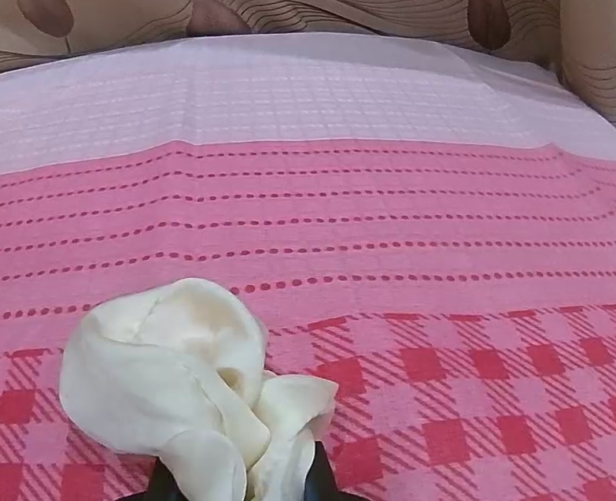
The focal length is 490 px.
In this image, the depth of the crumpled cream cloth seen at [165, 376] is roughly 3.7 inches.
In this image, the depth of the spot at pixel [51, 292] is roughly 6.3 inches.
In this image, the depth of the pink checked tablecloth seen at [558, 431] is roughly 5.1 inches.
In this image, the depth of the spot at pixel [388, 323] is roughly 6.3 inches.
